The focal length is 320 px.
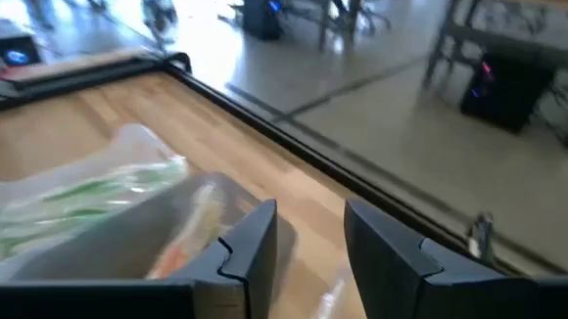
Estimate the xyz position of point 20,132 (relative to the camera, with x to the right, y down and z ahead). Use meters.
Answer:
(-0.428, -0.043, 0.517)

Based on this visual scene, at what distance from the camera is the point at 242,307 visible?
5.8 cm

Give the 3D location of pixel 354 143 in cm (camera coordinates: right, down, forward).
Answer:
(45.6, -10.5, 208.0)

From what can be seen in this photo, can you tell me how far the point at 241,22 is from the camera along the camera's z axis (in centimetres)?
364.8

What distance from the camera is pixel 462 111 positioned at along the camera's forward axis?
8.203ft

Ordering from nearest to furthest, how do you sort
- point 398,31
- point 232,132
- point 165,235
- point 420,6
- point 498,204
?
point 165,235, point 232,132, point 498,204, point 398,31, point 420,6

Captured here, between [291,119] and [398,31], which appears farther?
[398,31]

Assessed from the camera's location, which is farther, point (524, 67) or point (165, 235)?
point (524, 67)

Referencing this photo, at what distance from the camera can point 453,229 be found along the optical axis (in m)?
0.395

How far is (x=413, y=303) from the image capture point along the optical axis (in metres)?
0.061

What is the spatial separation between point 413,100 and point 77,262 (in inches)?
107.21

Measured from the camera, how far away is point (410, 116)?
2.405 metres

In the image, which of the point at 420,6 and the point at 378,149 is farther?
the point at 420,6

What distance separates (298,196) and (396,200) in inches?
5.17

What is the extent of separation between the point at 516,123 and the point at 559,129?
1.213ft

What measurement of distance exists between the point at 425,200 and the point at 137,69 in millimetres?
1534

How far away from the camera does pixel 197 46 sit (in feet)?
10.643

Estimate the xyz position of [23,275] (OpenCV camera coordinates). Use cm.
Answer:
(-20.2, 9.0, 24.7)

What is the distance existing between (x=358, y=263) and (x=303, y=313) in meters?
0.253

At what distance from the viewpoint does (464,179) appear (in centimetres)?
186.7

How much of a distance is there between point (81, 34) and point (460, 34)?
3509 millimetres

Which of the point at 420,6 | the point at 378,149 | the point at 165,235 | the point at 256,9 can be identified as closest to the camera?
the point at 165,235

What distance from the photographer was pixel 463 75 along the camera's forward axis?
3.094 meters
